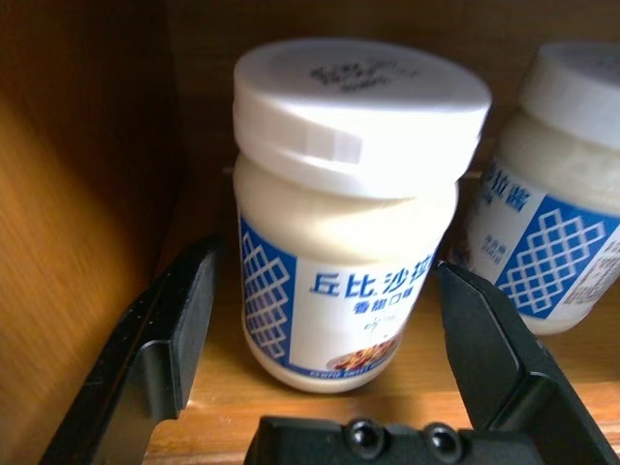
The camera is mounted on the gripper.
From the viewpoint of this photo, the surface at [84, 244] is ten centimetres away.
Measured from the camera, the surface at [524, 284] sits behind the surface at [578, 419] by seven centimetres.
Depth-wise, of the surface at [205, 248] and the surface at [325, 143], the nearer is the surface at [325, 143].
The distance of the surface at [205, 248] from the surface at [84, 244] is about three centimetres.
